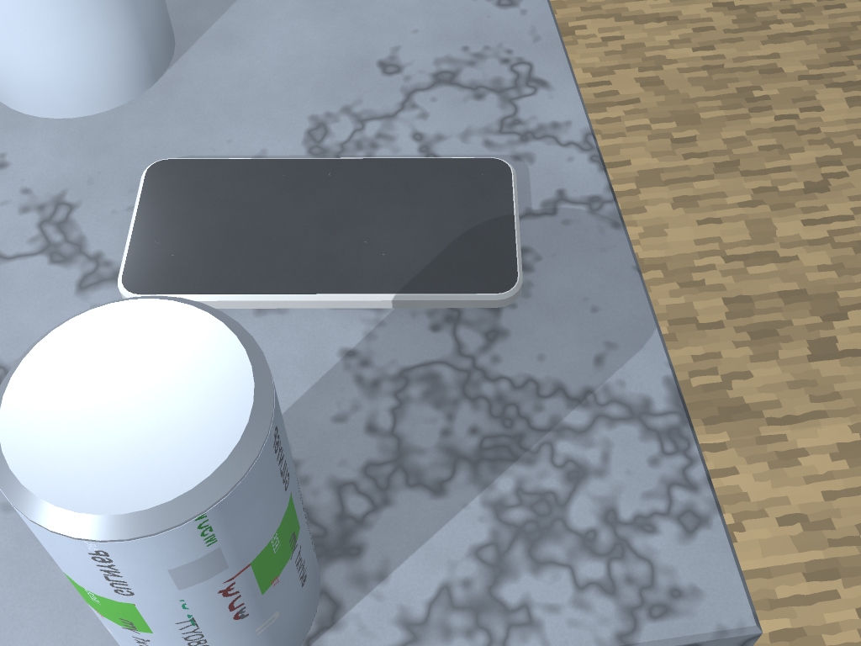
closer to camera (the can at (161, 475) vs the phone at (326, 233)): The can.
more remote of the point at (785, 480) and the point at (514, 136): The point at (785, 480).
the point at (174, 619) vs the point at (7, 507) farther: The point at (7, 507).
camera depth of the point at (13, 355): 39.1 centimetres.
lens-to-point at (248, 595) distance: 26.7 centimetres.
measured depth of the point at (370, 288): 39.8 centimetres.
